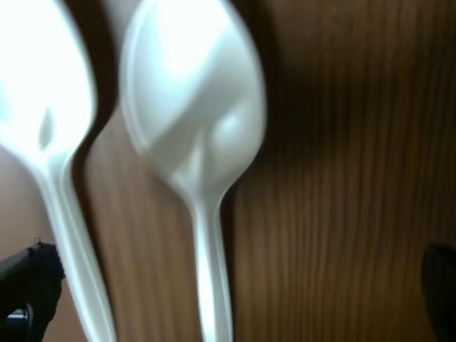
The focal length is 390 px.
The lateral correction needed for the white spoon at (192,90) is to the left.
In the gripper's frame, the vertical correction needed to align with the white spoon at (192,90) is 0.034 metres up.
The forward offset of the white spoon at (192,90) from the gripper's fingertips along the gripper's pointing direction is 0.031 metres.
